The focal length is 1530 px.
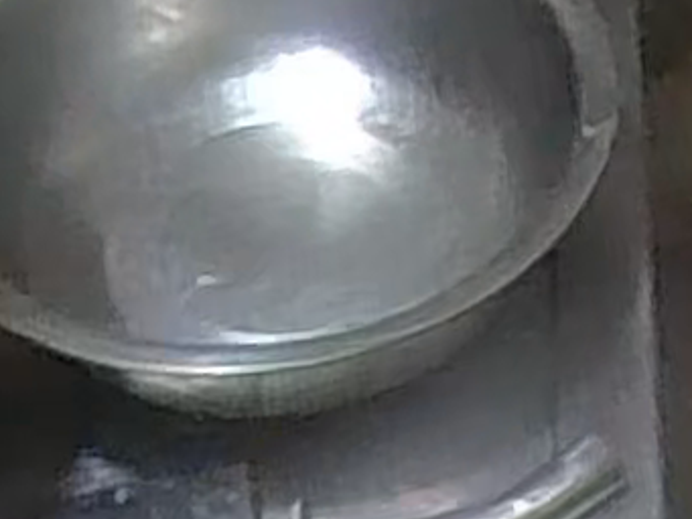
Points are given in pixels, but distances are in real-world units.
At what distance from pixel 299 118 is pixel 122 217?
118mm

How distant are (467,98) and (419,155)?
0.043 m

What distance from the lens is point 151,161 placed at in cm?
88.8

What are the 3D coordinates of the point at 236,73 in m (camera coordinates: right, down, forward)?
(-0.062, -0.106, 0.883)

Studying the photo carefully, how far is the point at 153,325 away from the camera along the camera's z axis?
0.785 metres

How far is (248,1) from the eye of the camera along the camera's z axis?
34.12 inches

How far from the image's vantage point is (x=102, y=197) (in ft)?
2.800

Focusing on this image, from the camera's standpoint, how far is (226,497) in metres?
0.718

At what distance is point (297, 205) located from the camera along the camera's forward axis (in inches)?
34.31

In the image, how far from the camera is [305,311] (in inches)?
32.18

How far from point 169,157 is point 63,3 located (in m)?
0.104

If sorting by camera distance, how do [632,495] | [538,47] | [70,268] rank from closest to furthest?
[632,495], [70,268], [538,47]

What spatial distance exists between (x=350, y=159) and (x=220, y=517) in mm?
253

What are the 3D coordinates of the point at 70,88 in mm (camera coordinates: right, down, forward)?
(-152, -95, 862)

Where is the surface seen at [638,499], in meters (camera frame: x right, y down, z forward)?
(0.129, 0.107, 0.670)

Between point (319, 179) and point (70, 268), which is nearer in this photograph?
point (70, 268)

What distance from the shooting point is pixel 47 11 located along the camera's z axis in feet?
2.795

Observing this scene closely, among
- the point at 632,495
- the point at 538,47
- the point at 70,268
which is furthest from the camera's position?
the point at 538,47

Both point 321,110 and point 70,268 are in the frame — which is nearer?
point 70,268

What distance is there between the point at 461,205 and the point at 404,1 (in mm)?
123

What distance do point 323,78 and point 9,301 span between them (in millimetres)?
296

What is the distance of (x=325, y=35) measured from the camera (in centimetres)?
87.9
